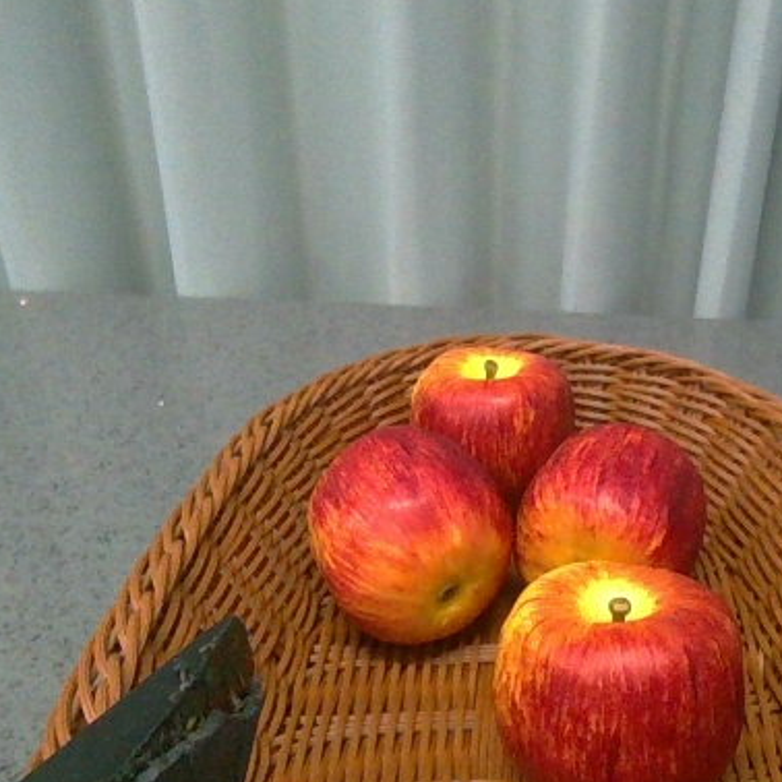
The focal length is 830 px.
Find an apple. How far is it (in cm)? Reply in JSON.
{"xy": [412, 526], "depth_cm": 26.4}
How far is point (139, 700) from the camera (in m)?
0.080
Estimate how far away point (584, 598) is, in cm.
22.4
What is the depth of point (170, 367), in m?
0.513
